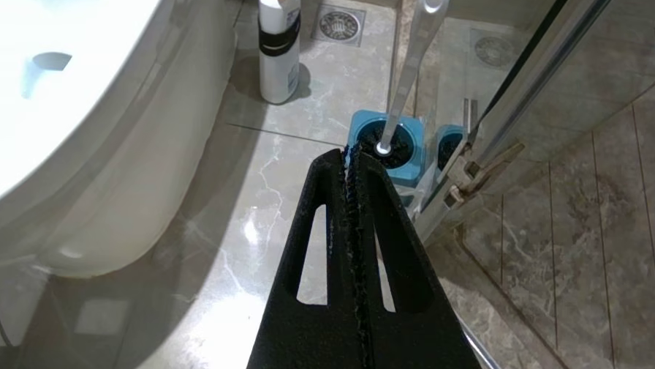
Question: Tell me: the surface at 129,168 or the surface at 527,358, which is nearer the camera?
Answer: The surface at 129,168

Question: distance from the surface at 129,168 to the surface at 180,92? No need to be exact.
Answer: About 6 inches

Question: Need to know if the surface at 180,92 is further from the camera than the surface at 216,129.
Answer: No

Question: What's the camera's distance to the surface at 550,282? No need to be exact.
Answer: About 28 inches

